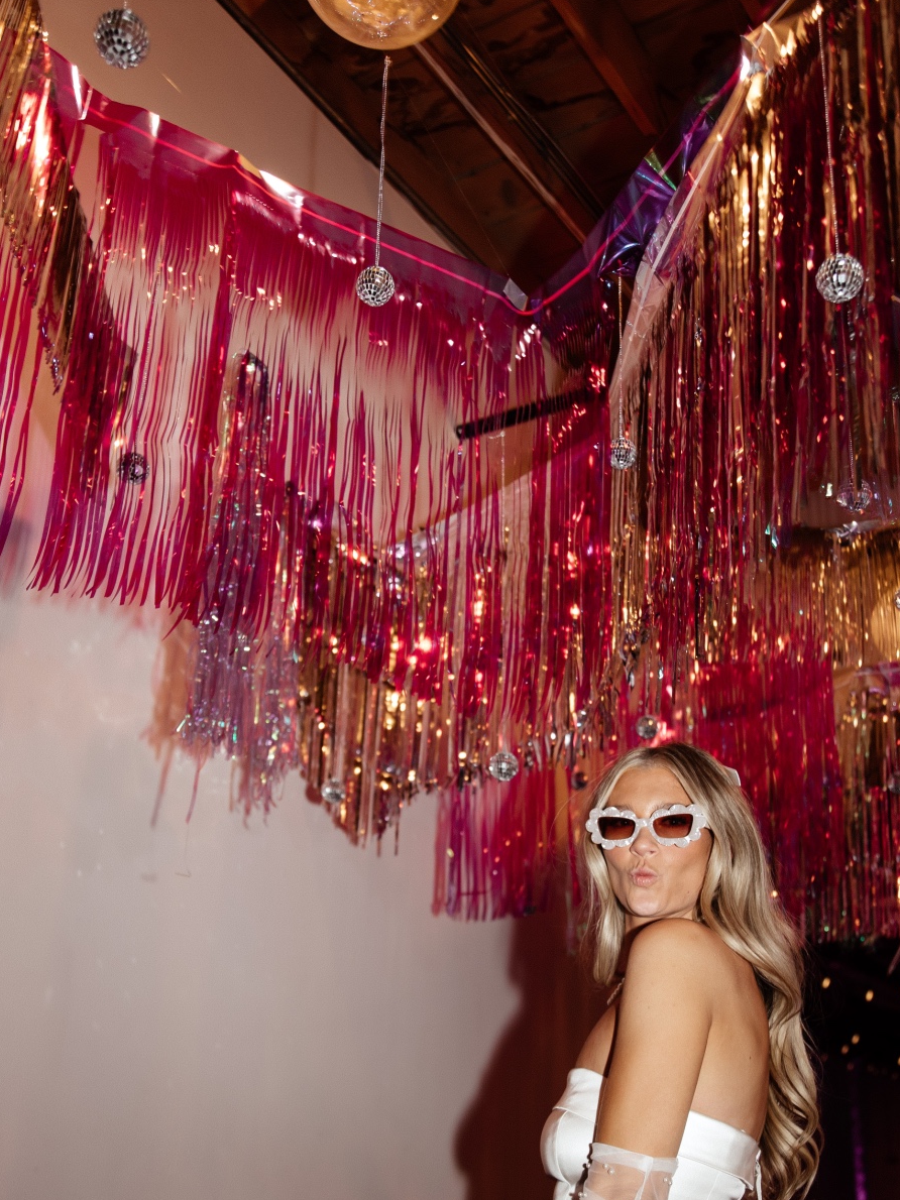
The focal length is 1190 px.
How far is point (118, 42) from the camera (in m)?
1.261
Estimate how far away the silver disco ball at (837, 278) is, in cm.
134.7
